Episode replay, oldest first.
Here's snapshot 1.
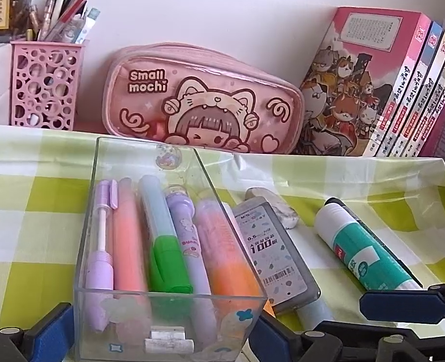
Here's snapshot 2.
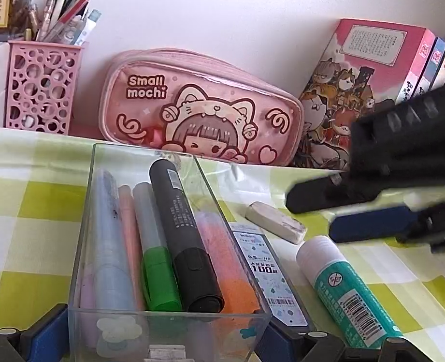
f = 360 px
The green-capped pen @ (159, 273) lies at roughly 15.5 cm from the camera.
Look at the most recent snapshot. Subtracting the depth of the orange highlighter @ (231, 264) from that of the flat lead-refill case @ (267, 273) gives 6.5 cm.
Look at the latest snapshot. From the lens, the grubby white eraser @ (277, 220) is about 29.2 cm away.
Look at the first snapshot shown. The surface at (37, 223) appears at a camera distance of 20.8 cm.
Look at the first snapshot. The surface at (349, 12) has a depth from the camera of 42.6 cm.
